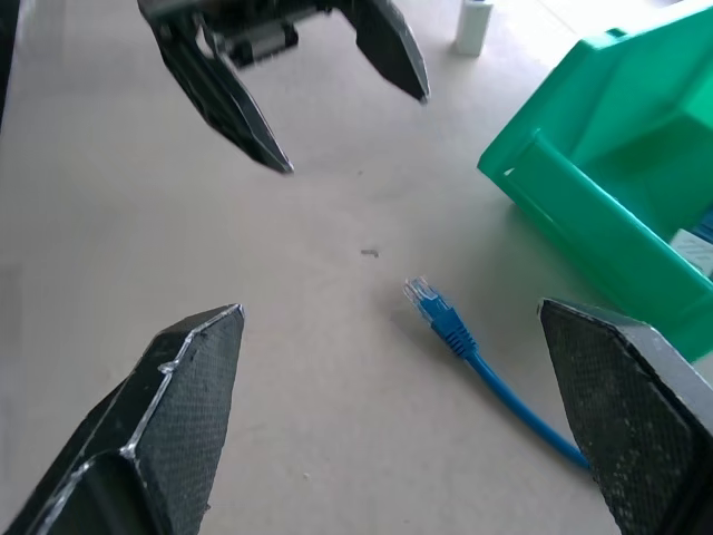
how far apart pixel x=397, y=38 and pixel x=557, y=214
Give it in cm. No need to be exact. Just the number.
11
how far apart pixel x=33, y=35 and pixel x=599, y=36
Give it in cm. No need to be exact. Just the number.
38
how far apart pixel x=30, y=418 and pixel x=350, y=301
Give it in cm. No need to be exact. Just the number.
14
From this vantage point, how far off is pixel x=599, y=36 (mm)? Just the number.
184
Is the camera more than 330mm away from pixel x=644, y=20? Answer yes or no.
no
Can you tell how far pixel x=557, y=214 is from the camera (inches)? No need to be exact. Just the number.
8
